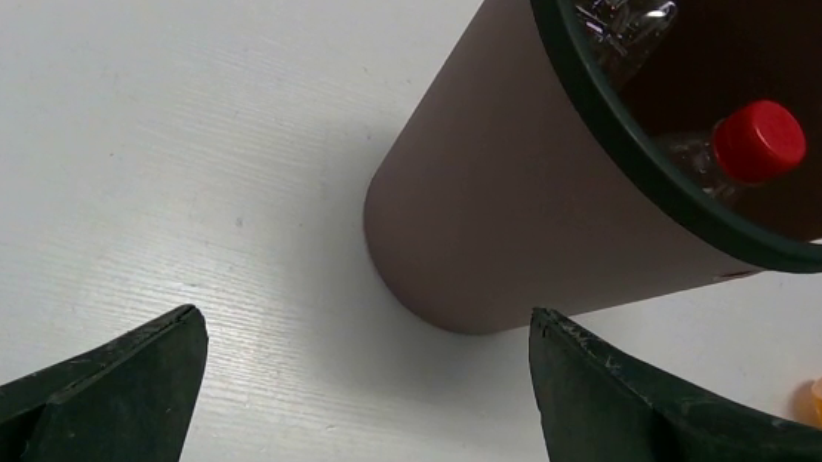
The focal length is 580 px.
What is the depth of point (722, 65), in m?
0.311
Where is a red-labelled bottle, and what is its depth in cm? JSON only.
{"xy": [754, 145], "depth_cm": 23.2}
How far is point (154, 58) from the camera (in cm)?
39.6
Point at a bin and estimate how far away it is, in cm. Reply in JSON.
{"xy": [526, 190], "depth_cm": 23.5}
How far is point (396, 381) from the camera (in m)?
0.387
